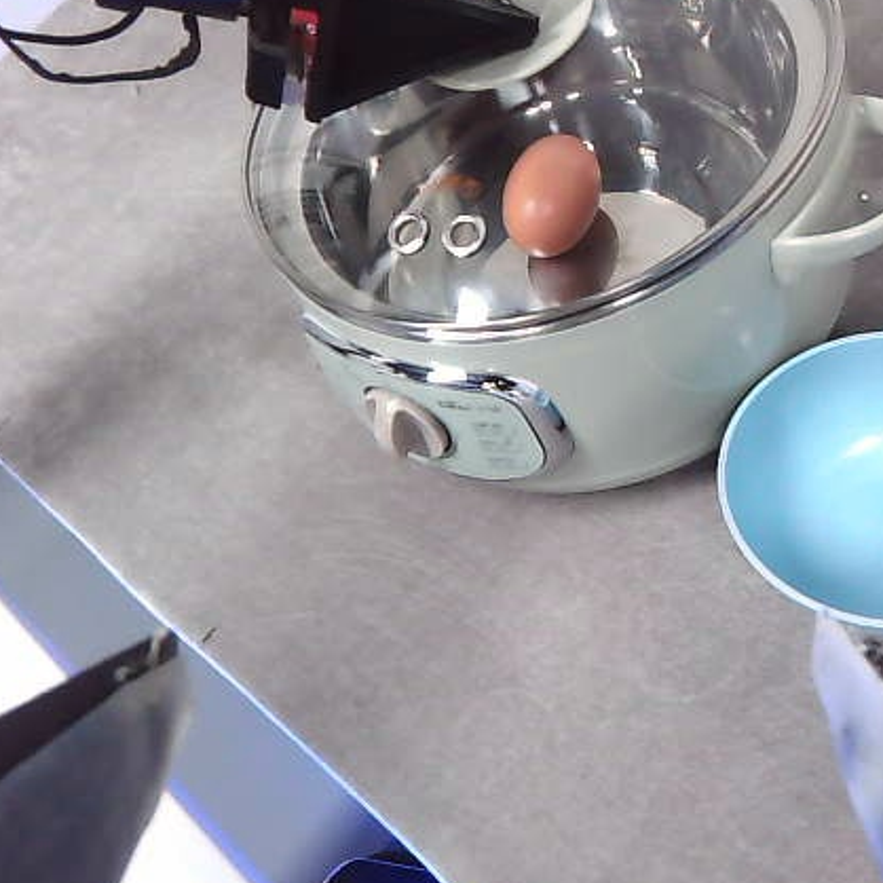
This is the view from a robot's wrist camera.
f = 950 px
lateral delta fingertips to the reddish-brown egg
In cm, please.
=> Right: 2 cm
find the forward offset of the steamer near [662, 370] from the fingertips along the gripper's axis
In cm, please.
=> 22 cm
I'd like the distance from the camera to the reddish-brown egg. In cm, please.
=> 41 cm
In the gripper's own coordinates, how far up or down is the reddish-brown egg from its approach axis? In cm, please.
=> Up: 3 cm
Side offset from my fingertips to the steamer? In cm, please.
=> Right: 6 cm
